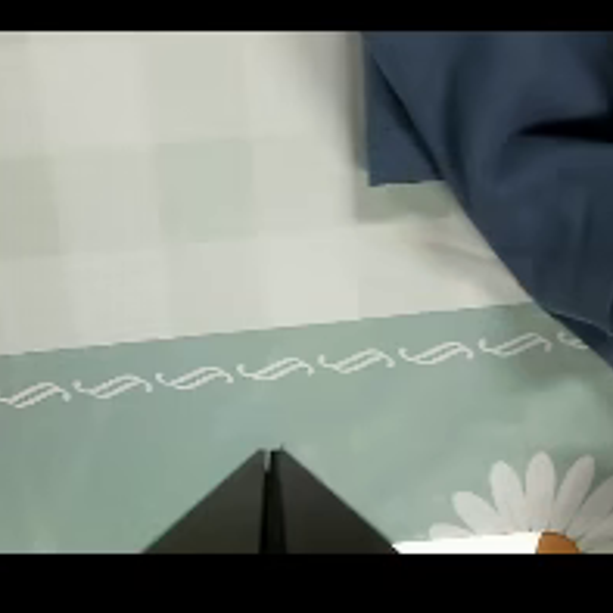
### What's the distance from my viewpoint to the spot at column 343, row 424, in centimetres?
Approximately 33.4 centimetres.

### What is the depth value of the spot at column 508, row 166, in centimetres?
Maybe 28.2 centimetres.

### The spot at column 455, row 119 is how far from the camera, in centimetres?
Depth: 27.7 centimetres.

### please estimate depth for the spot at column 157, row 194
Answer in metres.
Somewhere near 0.296 metres.

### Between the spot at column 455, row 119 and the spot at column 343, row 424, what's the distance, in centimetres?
They're about 14.4 centimetres apart.

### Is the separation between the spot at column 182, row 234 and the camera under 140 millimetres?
no

